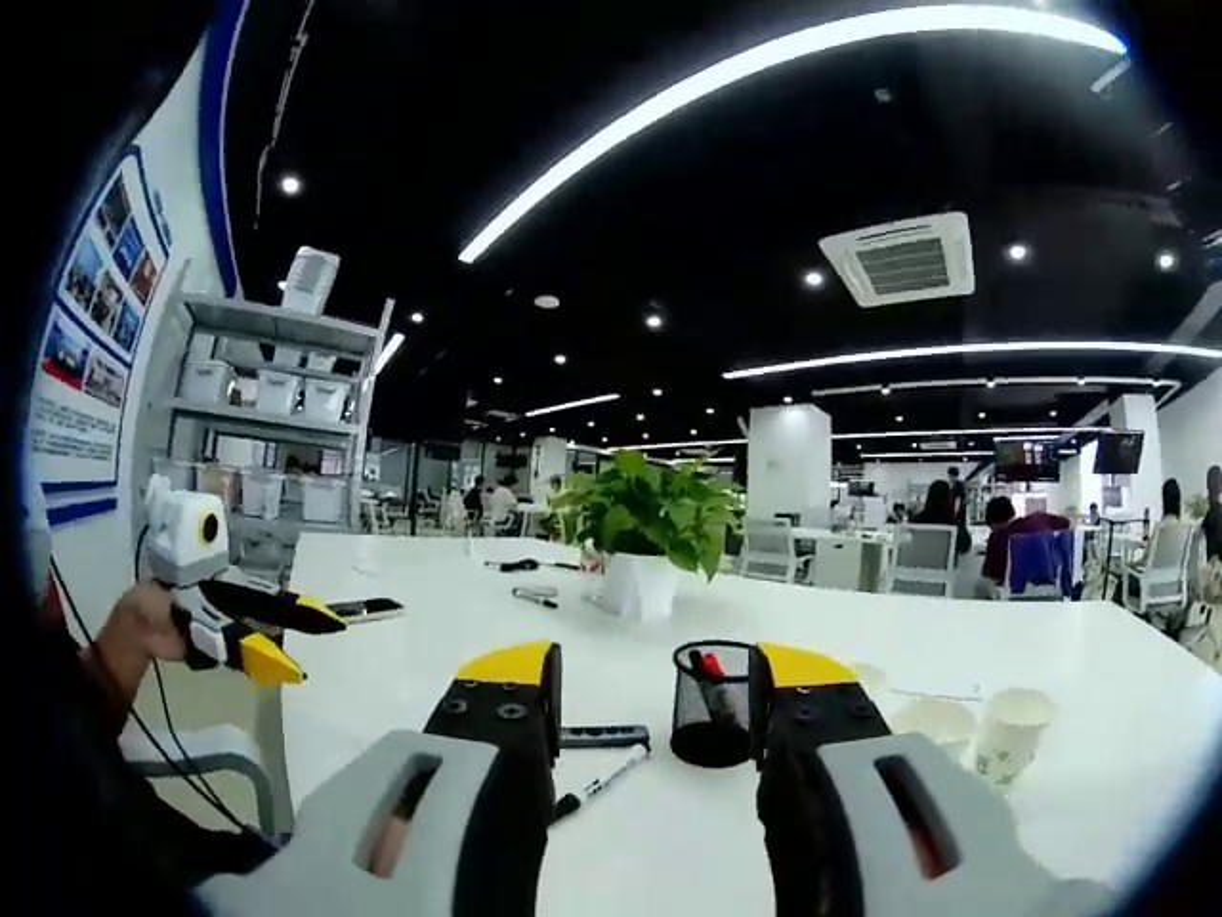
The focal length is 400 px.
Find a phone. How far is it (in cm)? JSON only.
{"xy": [371, 610], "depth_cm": 52.7}
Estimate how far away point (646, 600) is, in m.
0.746
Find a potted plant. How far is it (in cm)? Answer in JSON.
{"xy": [655, 520], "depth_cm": 71.1}
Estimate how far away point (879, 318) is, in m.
3.099
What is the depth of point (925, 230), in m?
1.549
